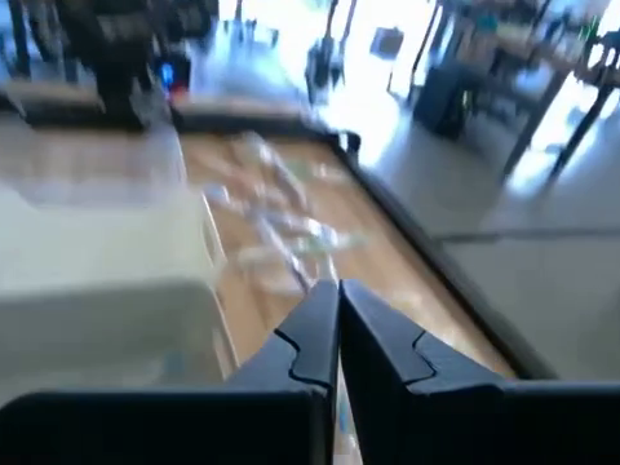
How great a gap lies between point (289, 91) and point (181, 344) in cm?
339.3

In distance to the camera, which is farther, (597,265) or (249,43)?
(249,43)

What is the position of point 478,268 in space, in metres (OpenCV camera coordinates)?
(0.861, 0.181, 2.162)

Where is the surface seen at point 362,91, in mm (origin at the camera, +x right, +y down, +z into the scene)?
(507, -1378, 4100)

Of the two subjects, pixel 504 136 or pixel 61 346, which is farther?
pixel 504 136

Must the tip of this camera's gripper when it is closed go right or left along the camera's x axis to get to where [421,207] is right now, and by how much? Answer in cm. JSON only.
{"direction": "right", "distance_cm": 66.6}

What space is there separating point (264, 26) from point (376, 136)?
5.699 ft

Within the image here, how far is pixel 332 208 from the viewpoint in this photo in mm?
621

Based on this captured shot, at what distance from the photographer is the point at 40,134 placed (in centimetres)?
59.4

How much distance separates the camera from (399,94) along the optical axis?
13.569ft

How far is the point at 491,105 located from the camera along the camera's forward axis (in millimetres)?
3571

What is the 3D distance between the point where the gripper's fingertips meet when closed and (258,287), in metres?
0.350

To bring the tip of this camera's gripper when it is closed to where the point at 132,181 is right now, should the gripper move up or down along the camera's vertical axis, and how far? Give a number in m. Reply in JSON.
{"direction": "up", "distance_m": 0.085}

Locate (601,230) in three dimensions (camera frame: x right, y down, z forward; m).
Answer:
(1.977, -0.014, 2.859)

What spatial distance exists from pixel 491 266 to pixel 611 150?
3090 mm

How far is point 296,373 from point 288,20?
451.2cm

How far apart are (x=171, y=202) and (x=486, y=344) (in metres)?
0.371

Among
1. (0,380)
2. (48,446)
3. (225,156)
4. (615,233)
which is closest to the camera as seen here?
(48,446)

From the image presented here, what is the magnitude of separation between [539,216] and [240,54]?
9.399 feet

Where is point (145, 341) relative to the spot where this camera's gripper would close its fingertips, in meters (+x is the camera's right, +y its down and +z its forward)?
(-0.145, 0.072, 0.237)

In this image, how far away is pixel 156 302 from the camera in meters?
0.329

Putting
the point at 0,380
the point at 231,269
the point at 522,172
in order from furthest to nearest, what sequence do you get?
the point at 522,172 > the point at 231,269 > the point at 0,380

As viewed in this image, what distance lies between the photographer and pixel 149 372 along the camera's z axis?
1.093 feet

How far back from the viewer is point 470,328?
47.8cm

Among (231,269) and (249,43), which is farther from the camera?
(249,43)

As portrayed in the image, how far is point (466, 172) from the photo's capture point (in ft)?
10.422

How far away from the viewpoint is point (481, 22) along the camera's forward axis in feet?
11.397
